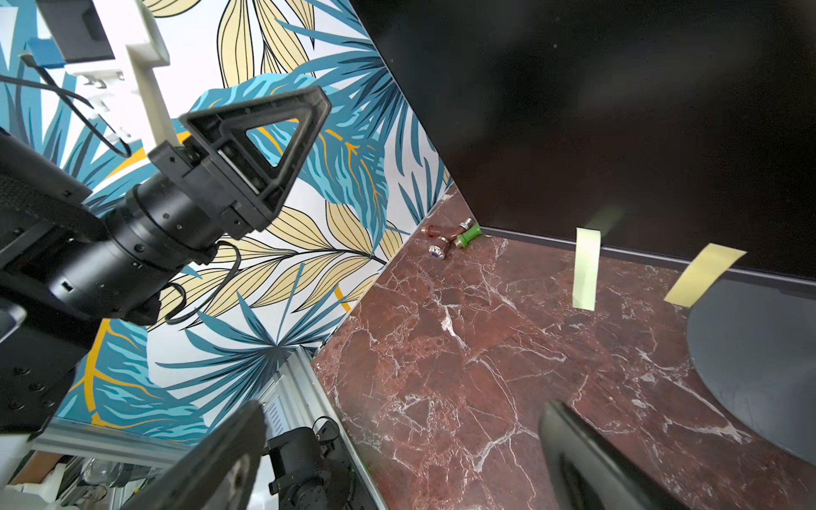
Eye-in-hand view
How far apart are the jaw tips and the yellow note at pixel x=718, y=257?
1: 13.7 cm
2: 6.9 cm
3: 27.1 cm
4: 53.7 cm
3
